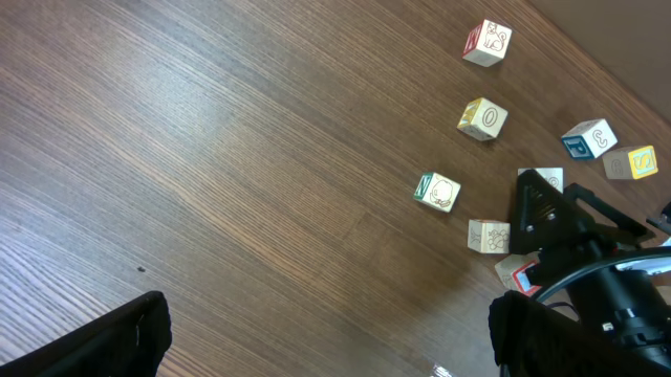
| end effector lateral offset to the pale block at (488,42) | 147 millimeters to the right |
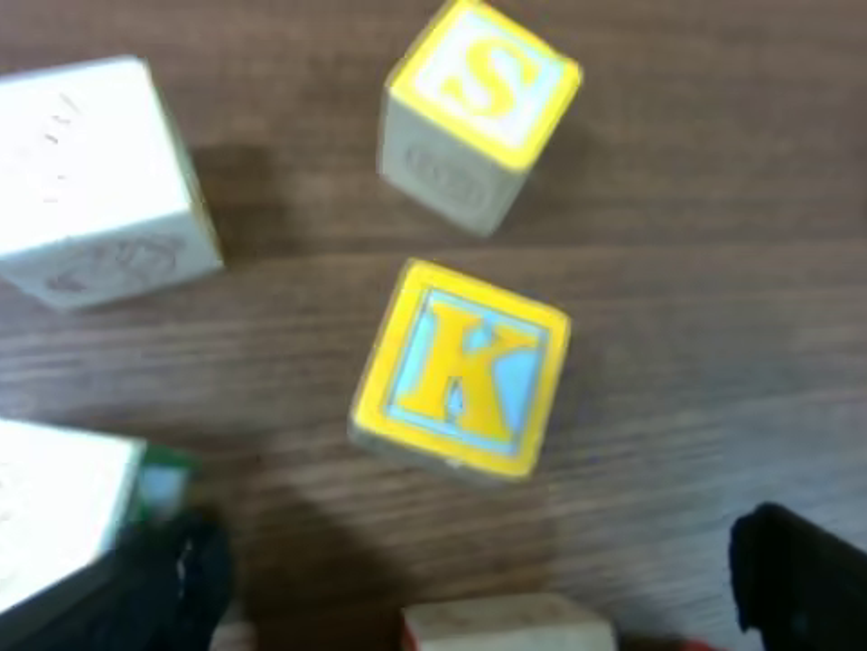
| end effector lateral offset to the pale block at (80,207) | 65 millimeters to the left |
